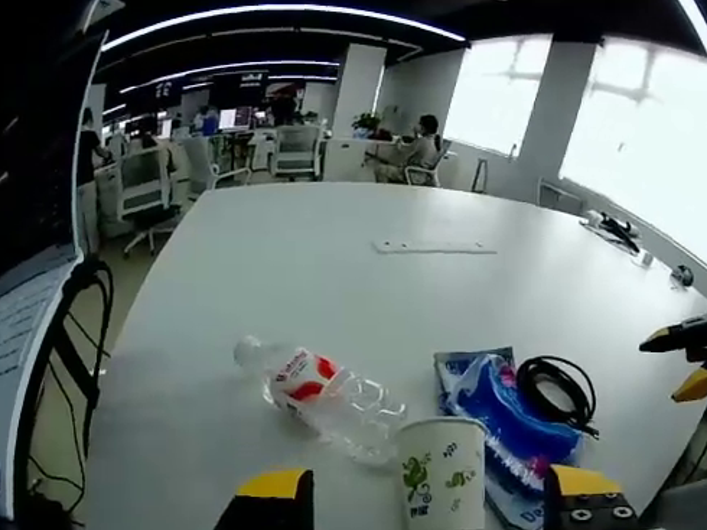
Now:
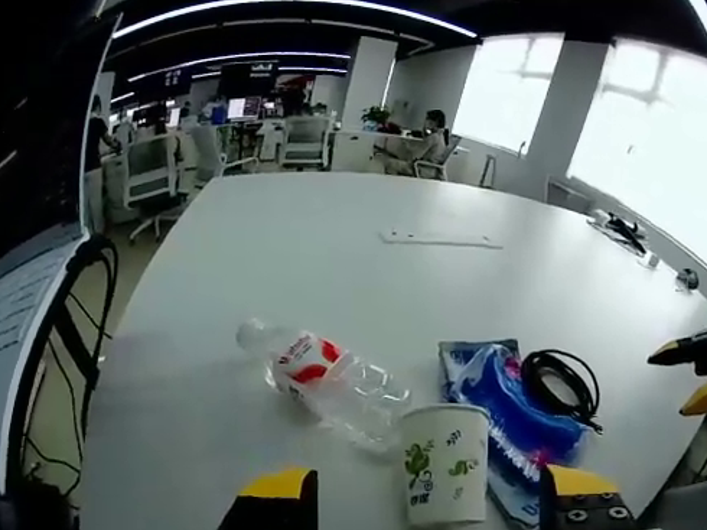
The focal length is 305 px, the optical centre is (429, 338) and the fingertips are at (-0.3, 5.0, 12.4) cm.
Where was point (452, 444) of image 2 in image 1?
[448, 456]
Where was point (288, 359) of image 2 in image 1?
[285, 377]
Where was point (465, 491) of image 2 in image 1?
[462, 502]
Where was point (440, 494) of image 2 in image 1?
[439, 506]
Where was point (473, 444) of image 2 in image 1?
[470, 455]
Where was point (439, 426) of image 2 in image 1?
[436, 439]
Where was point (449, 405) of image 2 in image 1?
[445, 418]
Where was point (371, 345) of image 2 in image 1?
[367, 358]
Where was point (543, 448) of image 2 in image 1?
[540, 455]
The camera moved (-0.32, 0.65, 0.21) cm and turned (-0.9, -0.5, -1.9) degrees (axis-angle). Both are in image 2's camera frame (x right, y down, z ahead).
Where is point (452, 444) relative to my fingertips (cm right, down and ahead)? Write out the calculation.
Match in image 1: (448, 456)
Lens distortion: small
With the camera's turn undone = (448, 456) rotated by (0.9, 0.5, 1.9) degrees = (447, 451)
Disparity in y = 451 - 444 = 7 px, too small to triangulate
Estimated depth ≈ 19.1 cm
Right of the camera ≈ 1.5 cm
Down from the camera ≈ 6.9 cm
Offset = (right, down, depth) - fingertips = (1.5, 6.9, 19.1) - (-0.3, 5.0, 12.4) = (1.8, 1.9, 6.7) cm
Would the fingertips close on that exact spot? no
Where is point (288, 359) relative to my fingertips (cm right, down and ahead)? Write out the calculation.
Match in image 1: (285, 377)
Lens distortion: small
With the camera's turn undone = (285, 377) rotated by (0.9, 0.5, 1.9) degrees = (287, 367)
Disparity in y = 367 - 359 = 8 px, too small to triangulate
Estimated depth ≈ 22.4 cm
Right of the camera ≈ -11.1 cm
Down from the camera ≈ 1.7 cm
Offset = (right, down, depth) - fingertips = (-11.1, 1.7, 22.4) - (-0.3, 5.0, 12.4) = (-10.8, -3.3, 10.0) cm
Would the fingertips close on that exact spot? no
